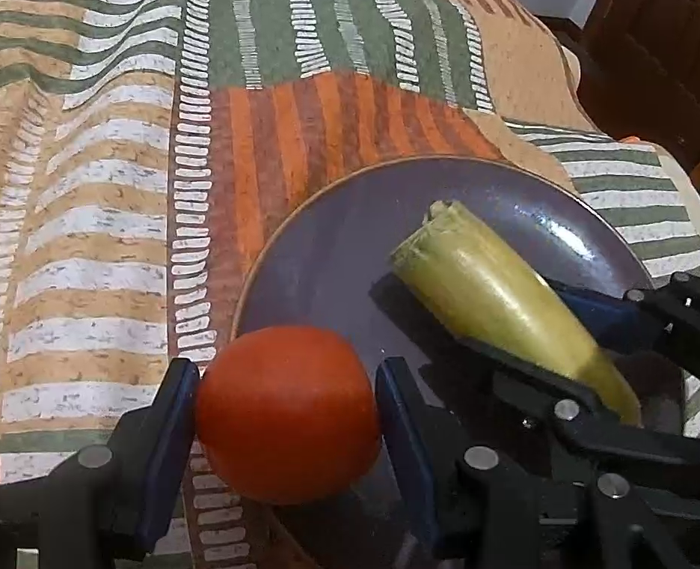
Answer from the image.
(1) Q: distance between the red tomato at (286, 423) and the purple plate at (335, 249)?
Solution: 9.7 centimetres.
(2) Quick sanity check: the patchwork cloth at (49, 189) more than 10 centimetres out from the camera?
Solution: Yes.
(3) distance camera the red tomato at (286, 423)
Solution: 9.5 centimetres.
